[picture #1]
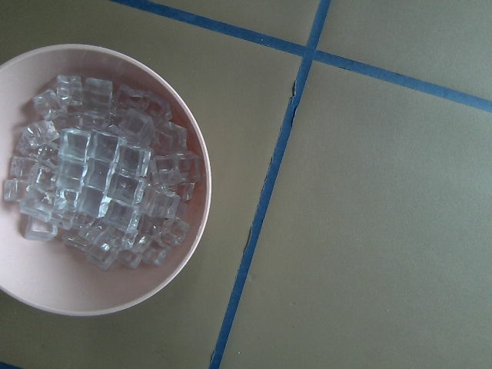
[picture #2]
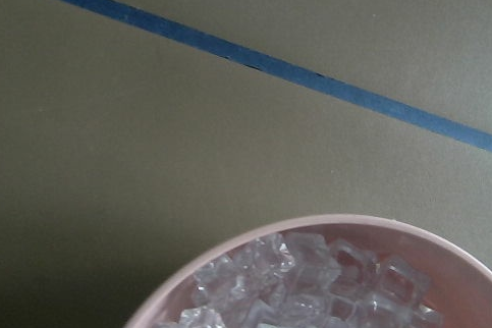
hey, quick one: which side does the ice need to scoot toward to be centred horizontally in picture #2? left
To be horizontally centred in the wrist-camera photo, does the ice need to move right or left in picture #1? right
